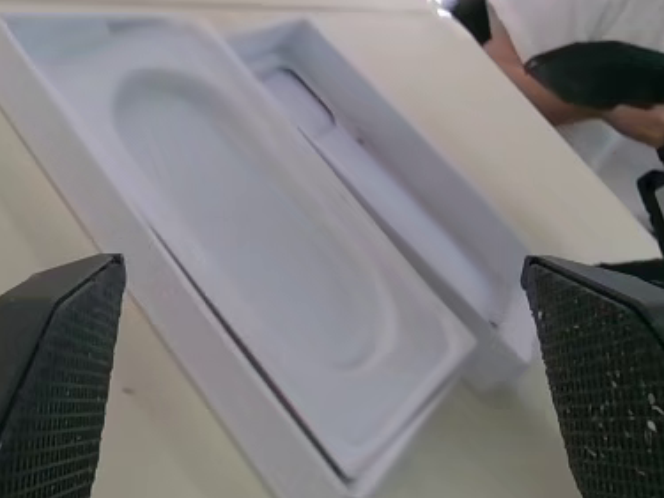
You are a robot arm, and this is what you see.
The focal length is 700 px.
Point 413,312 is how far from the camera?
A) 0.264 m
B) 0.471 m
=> A
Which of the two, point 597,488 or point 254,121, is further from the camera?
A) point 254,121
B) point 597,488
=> A
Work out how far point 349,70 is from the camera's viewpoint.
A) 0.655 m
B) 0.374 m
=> B
